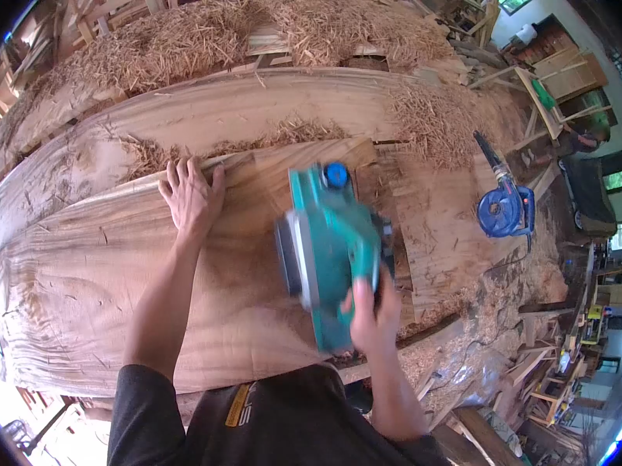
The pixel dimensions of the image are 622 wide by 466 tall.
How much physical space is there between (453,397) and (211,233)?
96.74 inches

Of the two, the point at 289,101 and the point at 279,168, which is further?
the point at 289,101

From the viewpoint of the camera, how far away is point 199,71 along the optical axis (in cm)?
50.1

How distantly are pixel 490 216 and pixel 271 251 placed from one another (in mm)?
611

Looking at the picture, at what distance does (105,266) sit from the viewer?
1.076ft

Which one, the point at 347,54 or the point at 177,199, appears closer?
the point at 177,199

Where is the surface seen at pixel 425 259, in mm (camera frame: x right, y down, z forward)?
(281, 64, 539)

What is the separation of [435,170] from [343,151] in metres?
0.30

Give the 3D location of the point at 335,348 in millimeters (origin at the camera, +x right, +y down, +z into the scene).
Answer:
(44, 212, 402)

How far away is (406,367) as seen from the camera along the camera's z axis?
141.0cm

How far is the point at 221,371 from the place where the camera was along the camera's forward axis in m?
0.36

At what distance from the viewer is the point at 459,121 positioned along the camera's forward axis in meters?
0.67

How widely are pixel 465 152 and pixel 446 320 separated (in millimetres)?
1408

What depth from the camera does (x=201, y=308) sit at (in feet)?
1.22

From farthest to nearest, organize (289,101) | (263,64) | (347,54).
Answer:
(263,64) → (347,54) → (289,101)

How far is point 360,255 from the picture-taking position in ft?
0.90

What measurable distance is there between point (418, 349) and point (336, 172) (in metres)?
1.56

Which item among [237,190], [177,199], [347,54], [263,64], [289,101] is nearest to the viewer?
[177,199]

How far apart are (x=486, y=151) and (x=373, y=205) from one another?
50.1 centimetres

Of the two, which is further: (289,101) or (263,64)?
(263,64)

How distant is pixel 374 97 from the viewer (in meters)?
0.57

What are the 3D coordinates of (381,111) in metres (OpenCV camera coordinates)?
(0.189, -0.331, 0.569)

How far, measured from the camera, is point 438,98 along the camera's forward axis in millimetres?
655
